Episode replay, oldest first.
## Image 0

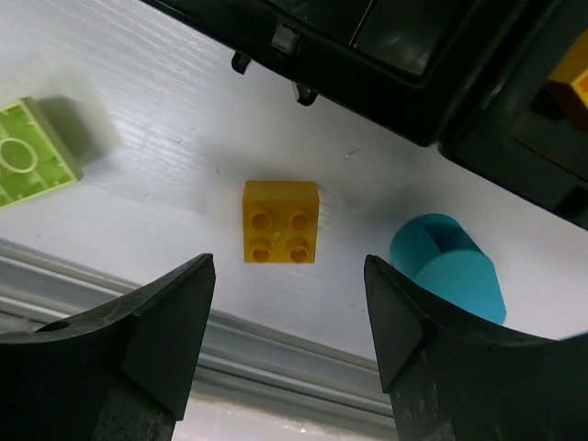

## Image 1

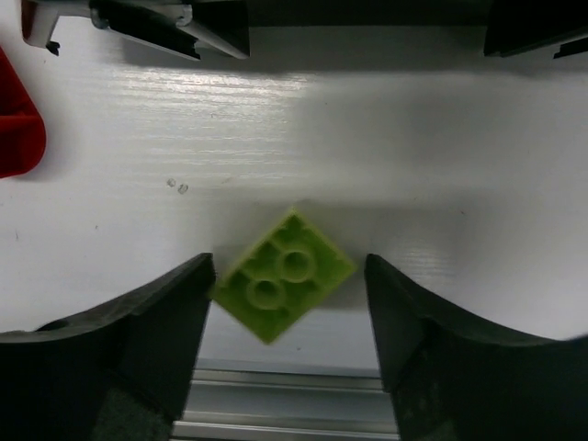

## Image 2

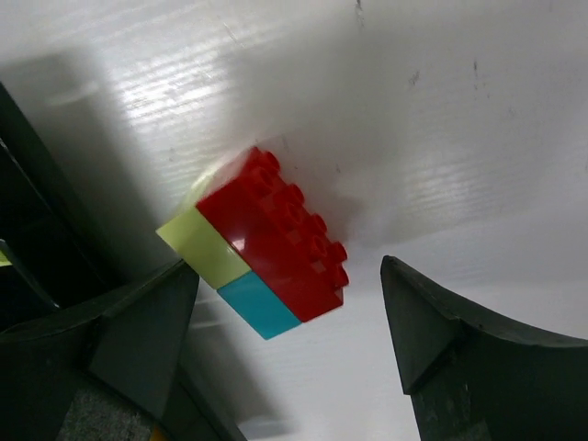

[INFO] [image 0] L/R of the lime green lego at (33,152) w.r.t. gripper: Left
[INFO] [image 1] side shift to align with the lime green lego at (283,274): Left by 0.001 meters
